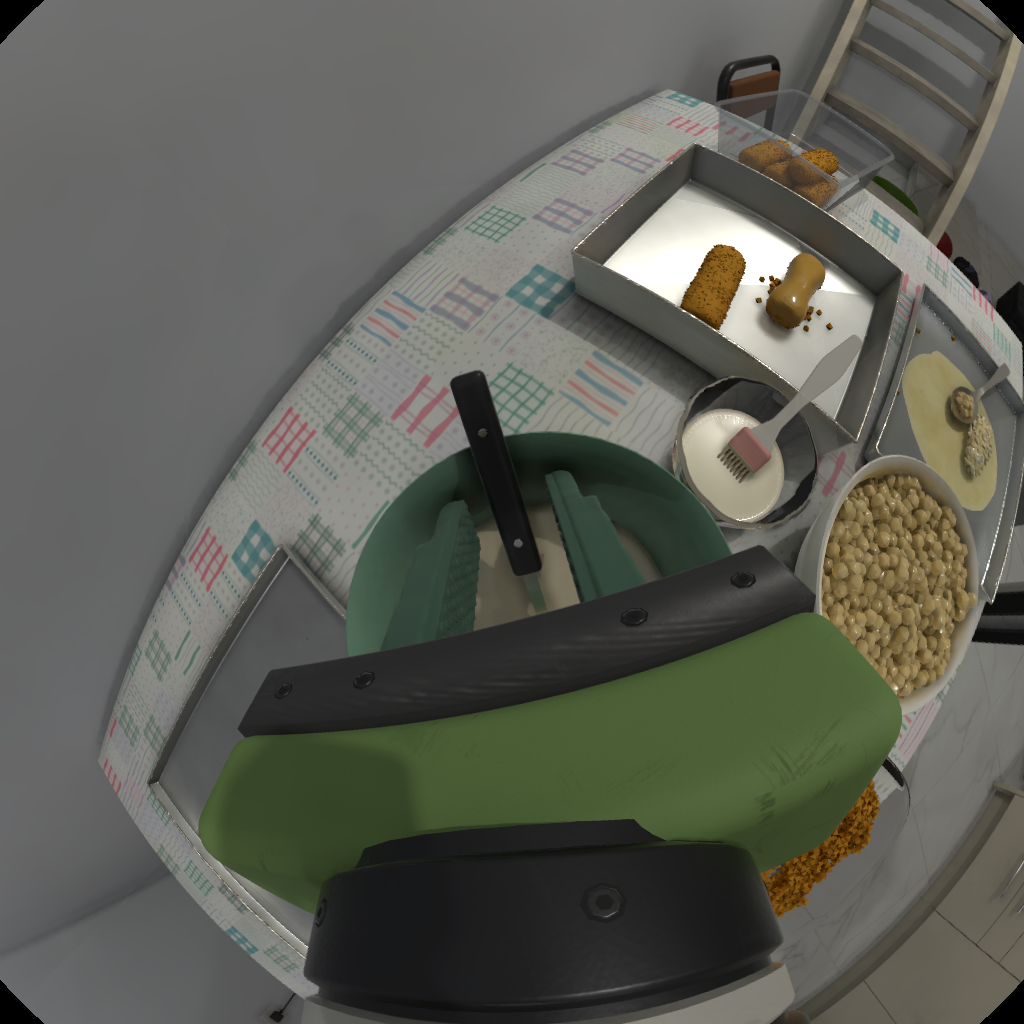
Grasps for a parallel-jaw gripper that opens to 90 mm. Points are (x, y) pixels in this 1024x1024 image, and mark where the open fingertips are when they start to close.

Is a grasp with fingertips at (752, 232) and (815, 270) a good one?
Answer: No

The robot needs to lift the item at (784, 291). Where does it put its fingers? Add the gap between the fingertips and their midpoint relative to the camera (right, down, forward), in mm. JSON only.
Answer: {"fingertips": [[768, 278], [816, 312]], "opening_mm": 47, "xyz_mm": [218, -169, 243]}

